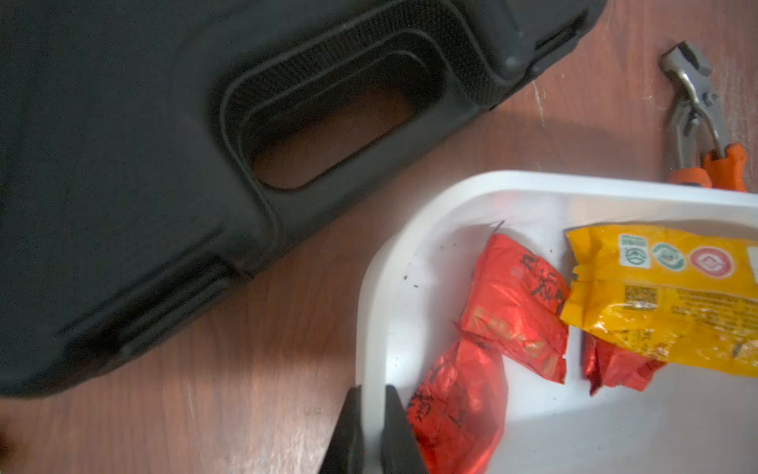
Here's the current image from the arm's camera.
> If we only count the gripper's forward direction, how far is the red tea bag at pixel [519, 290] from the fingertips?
5.0 cm.
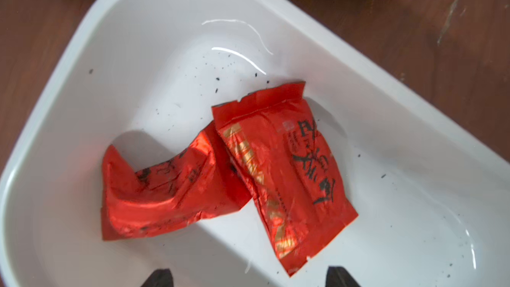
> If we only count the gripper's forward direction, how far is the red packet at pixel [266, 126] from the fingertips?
5.9 cm.
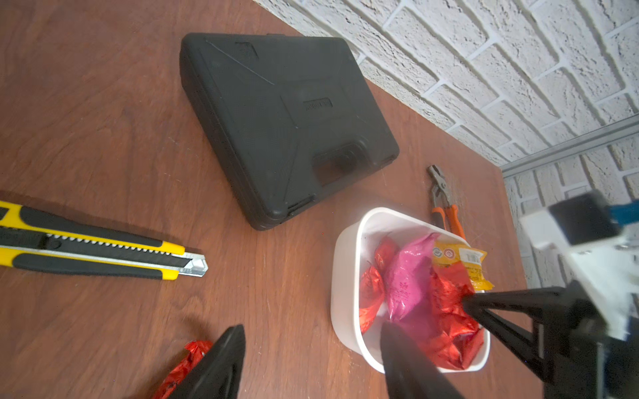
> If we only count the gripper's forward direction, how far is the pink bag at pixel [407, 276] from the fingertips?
15.2 cm.
